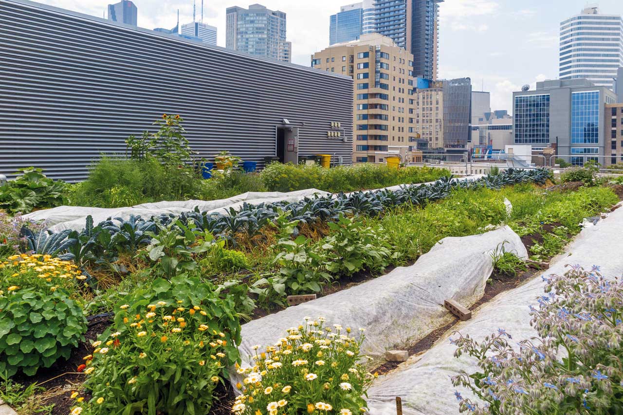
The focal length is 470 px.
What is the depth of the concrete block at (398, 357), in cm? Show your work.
Endpoints: (384, 355), (408, 356)
Real size ≈ 15.1 cm
Size in pixels = sqrt((408 - 384)^2 + (356 - 355)^2) = 24 px
Distance from the camera = focal length * real size / size in pixels = 470 * 15.1 / 24 = 295.7 cm
